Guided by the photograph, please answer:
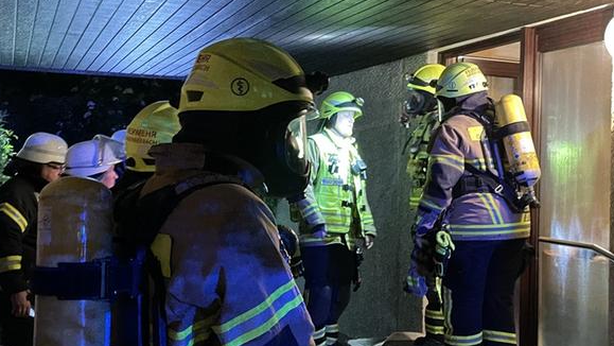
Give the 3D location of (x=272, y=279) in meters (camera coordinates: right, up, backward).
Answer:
(-0.09, -0.27, -1.70)

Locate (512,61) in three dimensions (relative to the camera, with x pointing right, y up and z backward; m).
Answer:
(2.12, 1.15, -6.86)

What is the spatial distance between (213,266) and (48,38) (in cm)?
626

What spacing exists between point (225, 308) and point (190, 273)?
5.0 inches

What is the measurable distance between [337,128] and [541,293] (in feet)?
7.67

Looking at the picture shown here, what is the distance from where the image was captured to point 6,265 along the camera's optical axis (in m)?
4.28

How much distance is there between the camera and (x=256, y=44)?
203 cm

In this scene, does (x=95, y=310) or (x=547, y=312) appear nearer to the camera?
(x=95, y=310)

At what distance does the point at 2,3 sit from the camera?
541 centimetres

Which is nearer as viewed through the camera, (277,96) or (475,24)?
(277,96)

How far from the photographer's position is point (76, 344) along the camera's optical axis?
1.69 metres

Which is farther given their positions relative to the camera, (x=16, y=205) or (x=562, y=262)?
(x=562, y=262)

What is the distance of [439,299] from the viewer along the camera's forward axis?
6158mm

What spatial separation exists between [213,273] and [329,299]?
4592 millimetres

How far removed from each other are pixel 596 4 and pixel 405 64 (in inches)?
106

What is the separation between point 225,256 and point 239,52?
66cm

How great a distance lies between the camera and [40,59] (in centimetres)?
876

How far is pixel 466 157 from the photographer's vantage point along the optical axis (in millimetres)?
4715

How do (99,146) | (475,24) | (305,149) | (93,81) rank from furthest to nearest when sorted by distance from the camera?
(93,81) > (475,24) > (99,146) > (305,149)

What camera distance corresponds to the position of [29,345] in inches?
178

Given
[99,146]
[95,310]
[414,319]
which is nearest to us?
[95,310]

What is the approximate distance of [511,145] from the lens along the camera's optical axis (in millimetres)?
4630

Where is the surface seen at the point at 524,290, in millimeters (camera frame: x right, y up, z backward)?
(1909, -1027, -5927)
